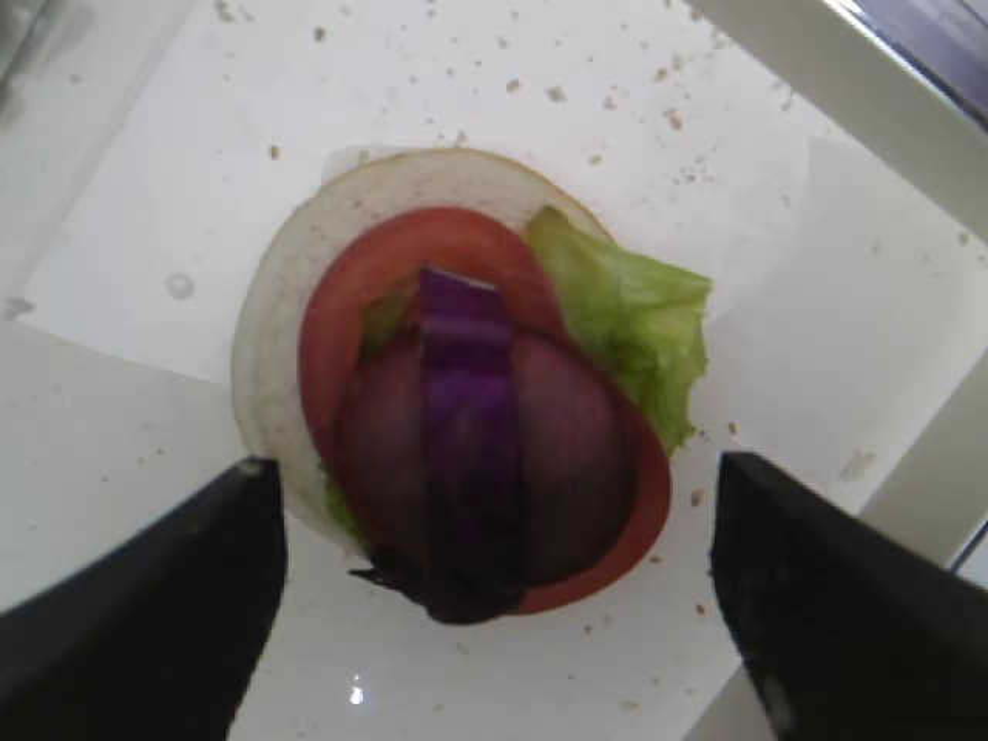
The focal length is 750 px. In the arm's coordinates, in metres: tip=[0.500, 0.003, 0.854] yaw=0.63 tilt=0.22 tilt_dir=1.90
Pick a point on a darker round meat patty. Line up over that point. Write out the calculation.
Darker round meat patty: pixel (573, 450)
Going straight down, the gripper lands at: (496, 482)
Gap right in the image ≈ 0.014 m
Gap up in the image ≈ 0.004 m
Image right, in the arm's axes = (cos(yaw), sin(yaw)) = (cos(0.63), sin(0.63)) = (0.808, 0.589)
Image up, in the arm's axes = (-sin(yaw), cos(yaw)) = (-0.589, 0.808)
Move = gap right * image right + gap up * image up = 0.014 * (0.808, 0.589) + 0.004 * (-0.589, 0.808) = (0.009, 0.011) m
Goal = tip + move = (0.500, 0.003) + (0.009, 0.011) = (0.509, 0.014) m
Distance to move = sqrt(0.009^2 + 0.011^2) = 0.014 m
Lined up already (within 0.02 m)? 0.014 < 0.02, so yes
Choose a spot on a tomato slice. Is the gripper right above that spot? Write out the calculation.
Tomato slice: pixel (371, 278)
Going straight down, the gripper lands at: (496, 482)
Gap right in the image ≈ -0.023 m
Gap up in the image ≈ 0.034 m
Image right, in the arm's axes = (cos(yaw), sin(yaw)) = (cos(0.63), sin(0.63)) = (0.808, 0.589)
Image up, in the arm's axes = (-sin(yaw), cos(yaw)) = (-0.589, 0.808)
Move = gap right * image right + gap up * image up = -0.023 * (0.808, 0.589) + 0.034 * (-0.589, 0.808) = (-0.039, 0.014) m
Goal = tip + move = (0.500, 0.003) + (-0.039, 0.014) = (0.461, 0.017) m
Distance to move = sqrt((-0.039)^2 + 0.014^2) = 0.041 m
Lined up (within 0.02 m)? 0.041 >= 0.02, so no
